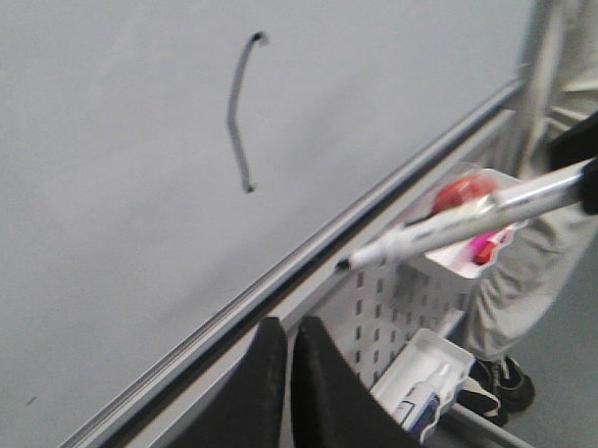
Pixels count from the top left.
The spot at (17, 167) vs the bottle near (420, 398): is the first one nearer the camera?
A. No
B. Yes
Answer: B
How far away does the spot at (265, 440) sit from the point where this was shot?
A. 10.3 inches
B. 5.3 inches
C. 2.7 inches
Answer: C
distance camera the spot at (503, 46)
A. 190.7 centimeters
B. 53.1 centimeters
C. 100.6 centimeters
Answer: B
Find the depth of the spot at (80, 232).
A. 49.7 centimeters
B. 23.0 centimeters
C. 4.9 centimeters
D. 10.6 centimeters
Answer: B
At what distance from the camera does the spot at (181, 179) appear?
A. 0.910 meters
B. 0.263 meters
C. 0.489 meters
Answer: B
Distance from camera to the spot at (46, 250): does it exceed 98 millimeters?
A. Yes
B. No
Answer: A
